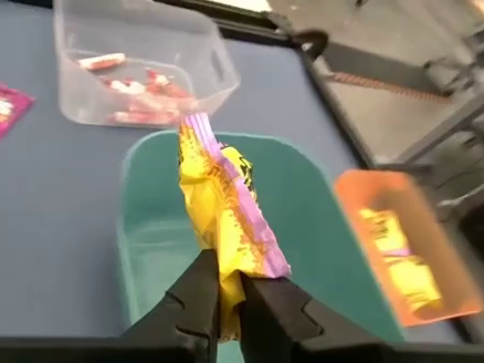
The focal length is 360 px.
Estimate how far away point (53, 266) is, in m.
0.305
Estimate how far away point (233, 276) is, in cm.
9.1
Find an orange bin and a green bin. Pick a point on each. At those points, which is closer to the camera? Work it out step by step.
Orange bin: pixel (368, 189), depth ~ 47.6 cm
Green bin: pixel (157, 244), depth ~ 35.1 cm
Depths: 35.1 < 47.6
Answer: green bin
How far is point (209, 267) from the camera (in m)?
0.091
